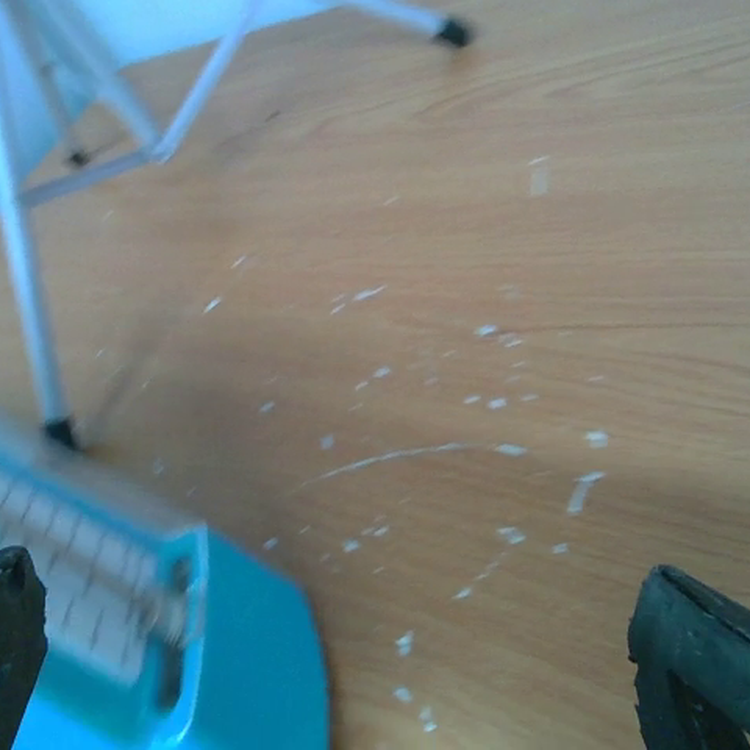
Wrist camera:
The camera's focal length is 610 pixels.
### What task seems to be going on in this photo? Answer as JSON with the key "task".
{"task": "cleaning up small white scraps scattered on the floor"}

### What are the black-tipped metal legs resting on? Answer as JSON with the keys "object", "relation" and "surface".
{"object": "metal legs", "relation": "on", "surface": "wood-look floor"}

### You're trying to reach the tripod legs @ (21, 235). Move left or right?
left

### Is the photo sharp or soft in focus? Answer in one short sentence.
The photo is soft and somewhat blurry.

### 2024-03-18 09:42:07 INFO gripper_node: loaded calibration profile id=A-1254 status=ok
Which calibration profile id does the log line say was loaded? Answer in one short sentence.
The loaded calibration profile id is A-1254.

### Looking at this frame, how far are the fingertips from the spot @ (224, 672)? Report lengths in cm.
approx. 11.8cm

